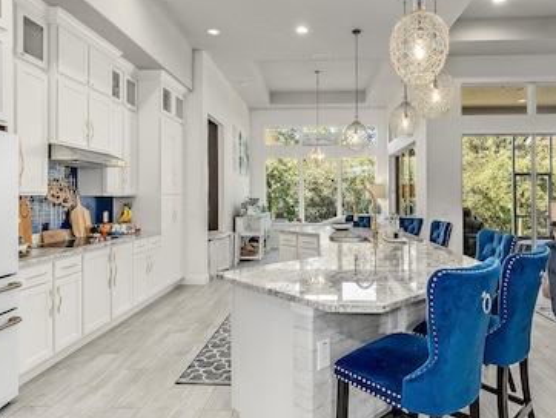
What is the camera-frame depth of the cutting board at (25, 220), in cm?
340.9
